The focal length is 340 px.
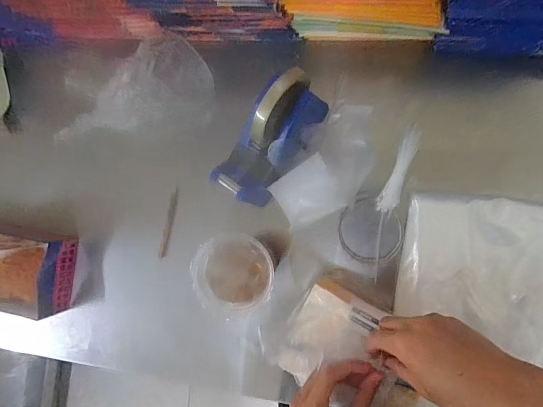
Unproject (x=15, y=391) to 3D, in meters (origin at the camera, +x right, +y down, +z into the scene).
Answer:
(-0.965, 0.714, 1.357)

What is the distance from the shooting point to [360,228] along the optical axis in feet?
1.451

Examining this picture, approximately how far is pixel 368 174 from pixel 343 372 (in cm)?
22.6

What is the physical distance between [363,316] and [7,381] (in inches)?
61.40

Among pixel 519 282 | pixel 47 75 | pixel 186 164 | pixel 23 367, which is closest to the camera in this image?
pixel 519 282

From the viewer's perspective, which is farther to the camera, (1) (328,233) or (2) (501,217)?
(1) (328,233)

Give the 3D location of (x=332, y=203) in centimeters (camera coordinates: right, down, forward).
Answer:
(8.0, 0.0, 44.0)

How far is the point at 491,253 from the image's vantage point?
1.231ft

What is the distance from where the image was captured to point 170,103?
0.448m

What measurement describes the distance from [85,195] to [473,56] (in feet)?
1.889

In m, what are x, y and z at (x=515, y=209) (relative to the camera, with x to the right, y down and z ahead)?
(0.275, 0.006, 0.368)

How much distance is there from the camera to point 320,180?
43.2 centimetres

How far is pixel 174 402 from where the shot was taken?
1.436m

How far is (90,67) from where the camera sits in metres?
0.527

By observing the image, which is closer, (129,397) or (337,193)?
(337,193)

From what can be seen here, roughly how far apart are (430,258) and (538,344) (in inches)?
5.70

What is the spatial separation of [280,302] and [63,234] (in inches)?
14.47

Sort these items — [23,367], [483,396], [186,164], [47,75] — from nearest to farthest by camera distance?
[483,396], [186,164], [47,75], [23,367]

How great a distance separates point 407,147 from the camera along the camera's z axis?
41.0 cm

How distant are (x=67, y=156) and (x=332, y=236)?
421 millimetres

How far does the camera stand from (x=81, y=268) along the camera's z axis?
0.540 m

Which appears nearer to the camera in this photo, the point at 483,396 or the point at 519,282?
the point at 483,396

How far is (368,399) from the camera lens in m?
0.342
